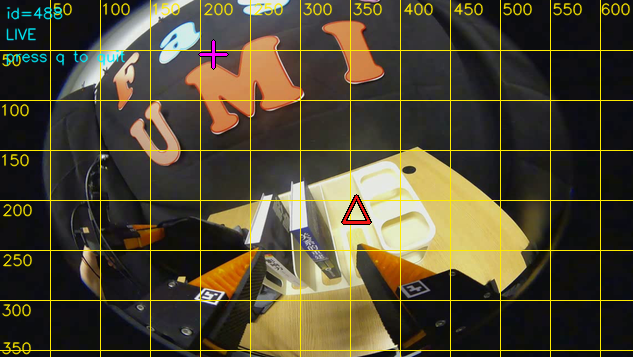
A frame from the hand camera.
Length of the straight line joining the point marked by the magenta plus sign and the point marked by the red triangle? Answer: around 72.8 cm
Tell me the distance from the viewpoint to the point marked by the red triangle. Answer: around 46.5 cm
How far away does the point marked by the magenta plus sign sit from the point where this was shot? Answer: around 38.1 cm
